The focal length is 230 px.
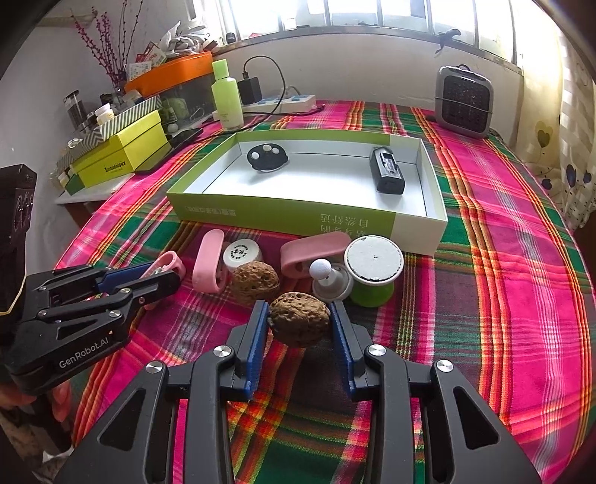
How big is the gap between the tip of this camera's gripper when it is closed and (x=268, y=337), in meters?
0.024

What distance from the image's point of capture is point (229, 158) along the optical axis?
0.912ft

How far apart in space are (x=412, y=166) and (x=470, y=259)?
0.452 feet

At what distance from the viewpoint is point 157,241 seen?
0.207 metres

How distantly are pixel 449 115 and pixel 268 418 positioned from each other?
0.490m

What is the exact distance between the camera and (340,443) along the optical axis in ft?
0.275

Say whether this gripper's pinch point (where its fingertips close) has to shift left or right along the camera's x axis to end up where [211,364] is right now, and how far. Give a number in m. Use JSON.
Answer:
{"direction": "left", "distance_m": 0.031}

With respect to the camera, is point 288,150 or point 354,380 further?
point 288,150

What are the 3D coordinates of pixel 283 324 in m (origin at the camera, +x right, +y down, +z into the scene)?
(-0.006, 0.035, 0.105)

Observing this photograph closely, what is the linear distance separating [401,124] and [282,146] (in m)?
0.239

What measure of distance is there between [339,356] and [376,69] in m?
0.662

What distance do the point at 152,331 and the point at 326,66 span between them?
68.5 centimetres

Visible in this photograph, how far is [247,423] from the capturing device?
0.096 m

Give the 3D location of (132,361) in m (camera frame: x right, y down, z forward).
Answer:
(-0.121, 0.083, 0.123)

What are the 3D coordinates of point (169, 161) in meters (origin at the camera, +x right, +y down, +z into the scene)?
(-0.233, -0.164, 0.354)

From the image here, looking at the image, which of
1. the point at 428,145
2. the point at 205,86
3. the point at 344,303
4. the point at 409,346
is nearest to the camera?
the point at 409,346

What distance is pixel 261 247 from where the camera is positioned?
180 millimetres

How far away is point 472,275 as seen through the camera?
13.3cm

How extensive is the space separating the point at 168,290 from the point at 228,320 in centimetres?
5.2

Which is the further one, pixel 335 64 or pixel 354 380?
pixel 335 64

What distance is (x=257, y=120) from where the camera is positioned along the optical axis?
1.371 feet

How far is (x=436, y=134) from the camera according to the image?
1.005 feet

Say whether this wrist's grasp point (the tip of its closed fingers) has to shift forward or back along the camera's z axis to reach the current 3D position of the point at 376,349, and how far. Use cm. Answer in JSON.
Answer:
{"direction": "back", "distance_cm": 5.1}

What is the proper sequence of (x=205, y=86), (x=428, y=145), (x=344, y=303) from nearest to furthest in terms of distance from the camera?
1. (x=344, y=303)
2. (x=428, y=145)
3. (x=205, y=86)

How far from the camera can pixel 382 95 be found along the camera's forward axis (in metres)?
0.490

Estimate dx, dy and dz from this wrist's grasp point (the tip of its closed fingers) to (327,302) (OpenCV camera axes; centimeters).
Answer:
(1.8, -0.5, 0.5)

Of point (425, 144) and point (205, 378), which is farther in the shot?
point (425, 144)
